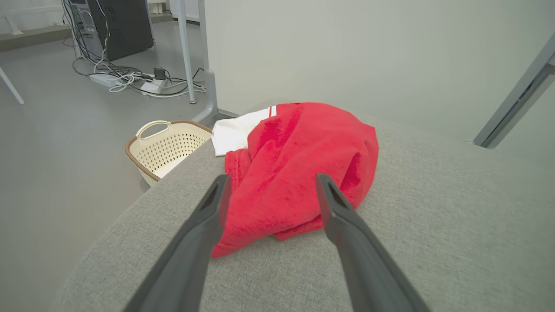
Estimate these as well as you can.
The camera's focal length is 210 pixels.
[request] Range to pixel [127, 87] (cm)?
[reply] 117.8 cm or so.
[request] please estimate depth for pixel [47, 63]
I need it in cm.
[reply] It's about 134.1 cm away.
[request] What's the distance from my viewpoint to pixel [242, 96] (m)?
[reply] It's 0.875 m away.
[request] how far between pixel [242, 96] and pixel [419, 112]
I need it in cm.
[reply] roughly 64.0 cm
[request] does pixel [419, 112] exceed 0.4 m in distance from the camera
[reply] yes
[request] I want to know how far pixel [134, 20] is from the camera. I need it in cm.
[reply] Roughly 135.9 cm from the viewpoint.
